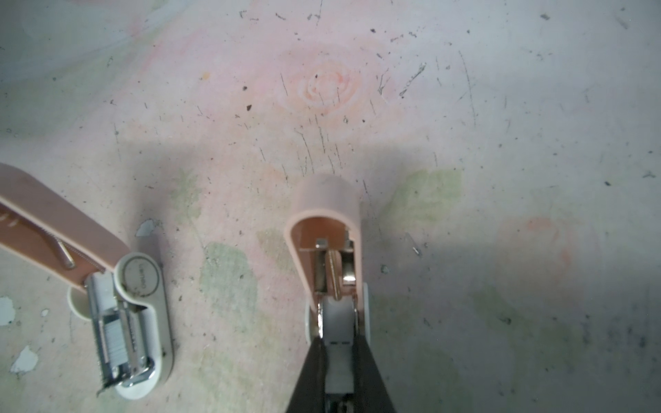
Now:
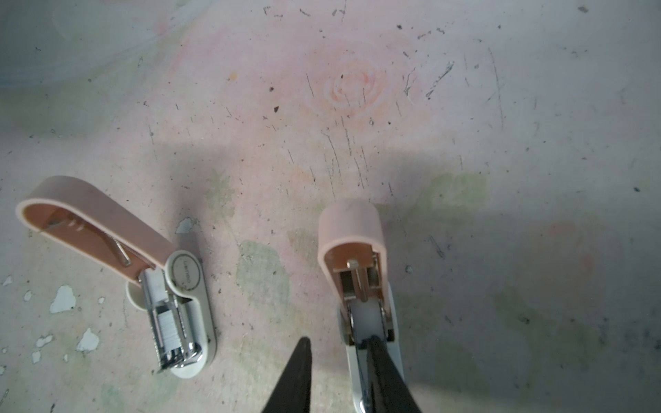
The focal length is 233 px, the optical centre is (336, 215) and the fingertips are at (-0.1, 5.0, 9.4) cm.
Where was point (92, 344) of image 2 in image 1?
[29, 364]
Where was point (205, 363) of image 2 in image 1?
[158, 381]
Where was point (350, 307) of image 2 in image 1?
[321, 305]
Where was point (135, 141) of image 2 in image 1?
[98, 140]
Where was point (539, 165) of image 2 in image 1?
[512, 161]
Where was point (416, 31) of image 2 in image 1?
[389, 35]
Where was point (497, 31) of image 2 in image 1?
[466, 35]
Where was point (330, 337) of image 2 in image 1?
[300, 346]
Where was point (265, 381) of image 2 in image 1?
[227, 399]
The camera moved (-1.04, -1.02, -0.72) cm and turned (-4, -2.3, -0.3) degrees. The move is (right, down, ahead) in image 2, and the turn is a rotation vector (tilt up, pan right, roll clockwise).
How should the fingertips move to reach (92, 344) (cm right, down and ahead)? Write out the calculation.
In image 1: (29, 364)
Lens distortion: small
With the camera's turn undone = (29, 364) rotated by (4, 2.3, 0.3) degrees = (64, 334)
Disparity in x = 64 − 92 = -28 px
Pixels from centre = 64 − 336 = -272 px
Depth = (focal length × move right − pixels from centre × move ahead) ÷ disparity = (233 × (-1.04) − (-272) × (-0.72)) ÷ (-28) = (-242.32 − 195.84) ÷ (-28) = -438.16 ÷ (-28) = 15.6 cm
Right of the camera ≈ -16.4 cm
Down from the camera ≈ 8.1 cm
Offset = (right, down, depth) − fingertips = (-16.4, 8.1, 15.6) − (-0.1, 5.0, 9.4) = (-16.3, 3.1, 6.2) cm
Between the fingers? no
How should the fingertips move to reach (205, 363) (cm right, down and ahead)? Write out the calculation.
In image 1: (158, 381)
Lens distortion: small
With the camera's turn undone = (158, 381) rotated by (4, 2.3, 0.3) degrees = (179, 353)
Disparity in x = 179 − 205 = -26 px
Pixels from centre = 179 − 336 = -157 px
Depth = (focal length × move right − pixels from centre × move ahead) ÷ disparity = (233 × (-1.04) − (-157) × (-0.72)) ÷ (-26) = (-242.32 − 113.04) ÷ (-26) = -355.36 ÷ (-26) = 13.7 cm
Right of the camera ≈ -7.7 cm
Down from the camera ≈ 8.2 cm
Offset = (right, down, depth) − fingertips = (-7.7, 8.2, 13.7) − (-0.1, 5.0, 9.4) = (-7.6, 3.2, 4.3) cm
Between the fingers? no
